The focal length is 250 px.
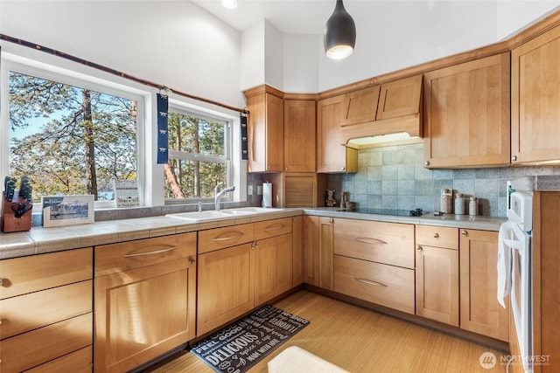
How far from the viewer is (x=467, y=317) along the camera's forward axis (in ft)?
6.05

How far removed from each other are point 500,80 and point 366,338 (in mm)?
2257

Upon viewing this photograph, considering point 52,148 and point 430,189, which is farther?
point 430,189

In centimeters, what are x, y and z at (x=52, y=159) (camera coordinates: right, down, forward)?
(-158, -19, 174)

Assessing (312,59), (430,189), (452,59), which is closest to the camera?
(452,59)

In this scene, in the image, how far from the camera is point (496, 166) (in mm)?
2148

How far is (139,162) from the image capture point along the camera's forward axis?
218cm

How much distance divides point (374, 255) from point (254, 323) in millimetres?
1213

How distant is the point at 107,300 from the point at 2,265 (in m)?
0.47

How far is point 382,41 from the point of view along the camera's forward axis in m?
2.51

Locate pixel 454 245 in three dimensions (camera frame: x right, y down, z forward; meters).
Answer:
(1.32, 0.45, 1.89)

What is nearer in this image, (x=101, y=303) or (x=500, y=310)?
(x=101, y=303)

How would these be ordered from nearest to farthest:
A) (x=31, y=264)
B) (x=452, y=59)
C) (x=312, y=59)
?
1. (x=31, y=264)
2. (x=452, y=59)
3. (x=312, y=59)

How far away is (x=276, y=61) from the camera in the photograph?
2896 millimetres

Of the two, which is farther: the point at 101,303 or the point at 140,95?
the point at 140,95

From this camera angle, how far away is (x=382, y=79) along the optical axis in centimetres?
249

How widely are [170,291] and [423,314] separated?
196cm

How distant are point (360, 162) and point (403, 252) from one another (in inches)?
49.0

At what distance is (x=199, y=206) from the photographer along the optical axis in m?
2.44

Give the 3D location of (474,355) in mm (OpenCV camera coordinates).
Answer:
(1353, 1173, 1732)

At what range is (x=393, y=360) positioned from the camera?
1.68 metres

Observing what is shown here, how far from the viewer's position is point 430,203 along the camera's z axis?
254 cm

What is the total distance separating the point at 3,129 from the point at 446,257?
3131mm
